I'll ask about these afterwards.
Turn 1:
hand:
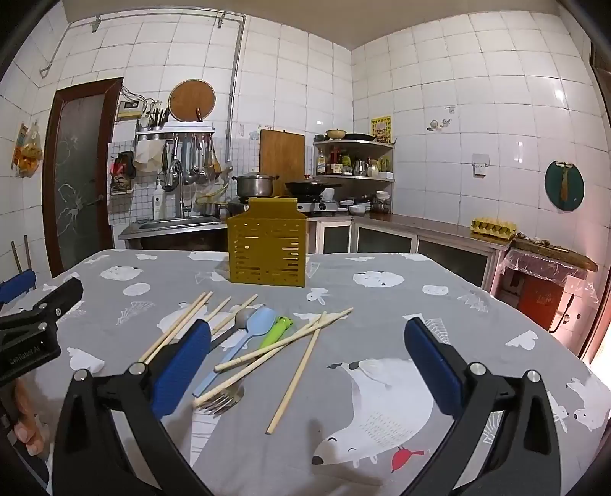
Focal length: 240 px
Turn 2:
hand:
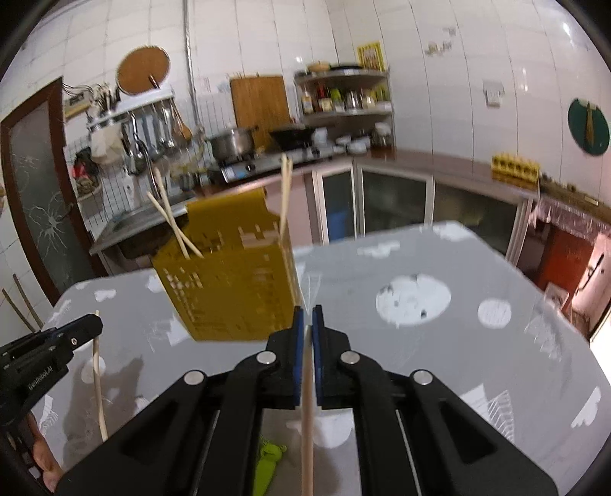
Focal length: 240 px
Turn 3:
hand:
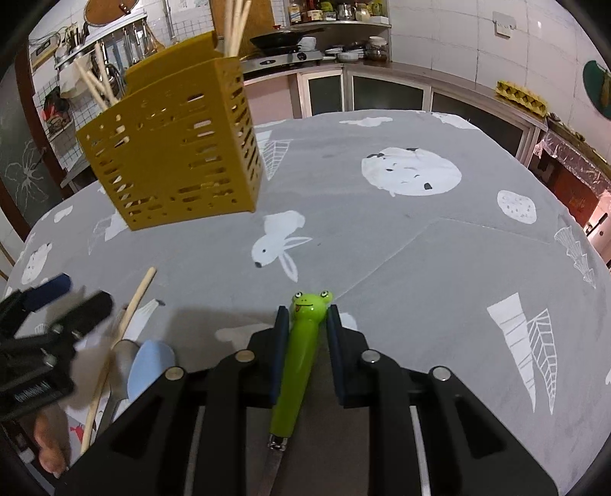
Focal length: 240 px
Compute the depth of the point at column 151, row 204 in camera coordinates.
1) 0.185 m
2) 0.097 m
1
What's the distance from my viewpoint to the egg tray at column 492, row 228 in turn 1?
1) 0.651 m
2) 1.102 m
2
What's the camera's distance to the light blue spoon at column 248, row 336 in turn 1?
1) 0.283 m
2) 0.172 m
1
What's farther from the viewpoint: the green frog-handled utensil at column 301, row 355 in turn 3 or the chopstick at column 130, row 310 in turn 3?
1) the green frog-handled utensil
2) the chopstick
2
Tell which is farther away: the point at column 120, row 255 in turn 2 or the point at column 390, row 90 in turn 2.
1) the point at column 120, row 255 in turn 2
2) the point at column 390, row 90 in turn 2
2
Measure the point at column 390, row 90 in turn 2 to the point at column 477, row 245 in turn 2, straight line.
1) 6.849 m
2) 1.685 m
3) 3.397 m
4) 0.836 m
2
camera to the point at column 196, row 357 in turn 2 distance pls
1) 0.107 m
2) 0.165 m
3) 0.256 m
3
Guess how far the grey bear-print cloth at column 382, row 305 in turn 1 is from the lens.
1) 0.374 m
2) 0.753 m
1
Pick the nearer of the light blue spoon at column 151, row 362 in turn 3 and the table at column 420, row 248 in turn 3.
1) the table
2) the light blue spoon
2
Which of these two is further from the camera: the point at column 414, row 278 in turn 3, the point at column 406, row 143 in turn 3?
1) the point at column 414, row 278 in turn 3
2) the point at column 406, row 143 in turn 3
2
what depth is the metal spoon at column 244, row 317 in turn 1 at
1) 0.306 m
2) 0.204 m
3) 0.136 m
1
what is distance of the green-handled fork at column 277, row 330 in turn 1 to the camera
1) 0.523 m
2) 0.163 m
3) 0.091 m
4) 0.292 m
4
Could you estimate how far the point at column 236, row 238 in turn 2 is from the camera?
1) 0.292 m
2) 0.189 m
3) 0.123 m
1
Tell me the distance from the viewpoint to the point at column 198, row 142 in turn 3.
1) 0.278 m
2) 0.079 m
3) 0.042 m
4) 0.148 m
4
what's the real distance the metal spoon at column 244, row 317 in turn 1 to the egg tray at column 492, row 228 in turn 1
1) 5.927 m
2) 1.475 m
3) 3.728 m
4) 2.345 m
2
